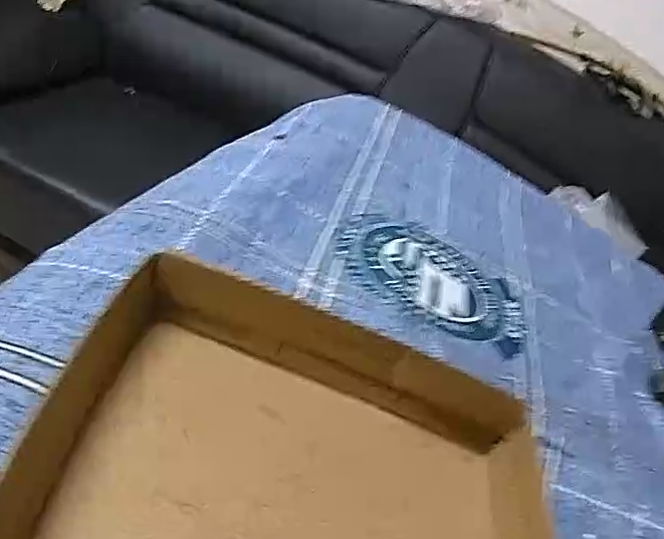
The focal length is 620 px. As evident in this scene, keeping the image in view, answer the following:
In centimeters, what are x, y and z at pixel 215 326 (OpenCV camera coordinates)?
(-5.6, 2.7, 29.1)

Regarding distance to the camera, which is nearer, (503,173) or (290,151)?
(290,151)

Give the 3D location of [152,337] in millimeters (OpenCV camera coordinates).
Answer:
(-83, 30, 278)

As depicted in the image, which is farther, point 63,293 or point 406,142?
point 406,142

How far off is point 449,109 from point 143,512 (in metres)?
1.261

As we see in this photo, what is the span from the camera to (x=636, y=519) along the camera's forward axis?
33.0 cm

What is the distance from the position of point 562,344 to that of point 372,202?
7.40 inches

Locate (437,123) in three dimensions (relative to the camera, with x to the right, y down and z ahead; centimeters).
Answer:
(23.1, -33.1, 134.4)

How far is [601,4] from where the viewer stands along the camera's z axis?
137.5 cm

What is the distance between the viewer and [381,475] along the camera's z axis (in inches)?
10.65

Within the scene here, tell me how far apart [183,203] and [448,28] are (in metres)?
1.135

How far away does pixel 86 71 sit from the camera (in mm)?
1361

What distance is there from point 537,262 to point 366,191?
0.181m

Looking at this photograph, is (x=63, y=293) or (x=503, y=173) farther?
(x=503, y=173)

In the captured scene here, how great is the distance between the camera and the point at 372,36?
4.371 ft

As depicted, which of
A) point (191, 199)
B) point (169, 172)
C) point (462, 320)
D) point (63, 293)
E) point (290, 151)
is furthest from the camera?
point (169, 172)

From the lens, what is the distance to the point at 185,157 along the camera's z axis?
48.11 inches

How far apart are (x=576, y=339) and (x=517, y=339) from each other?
7.8 cm

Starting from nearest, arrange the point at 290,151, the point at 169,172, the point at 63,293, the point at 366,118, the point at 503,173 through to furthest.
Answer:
the point at 63,293 → the point at 290,151 → the point at 366,118 → the point at 503,173 → the point at 169,172

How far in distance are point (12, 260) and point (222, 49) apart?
66.2cm

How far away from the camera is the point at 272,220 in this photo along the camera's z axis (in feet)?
1.334

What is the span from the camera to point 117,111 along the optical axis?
1.284m

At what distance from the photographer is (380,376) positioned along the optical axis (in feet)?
0.978
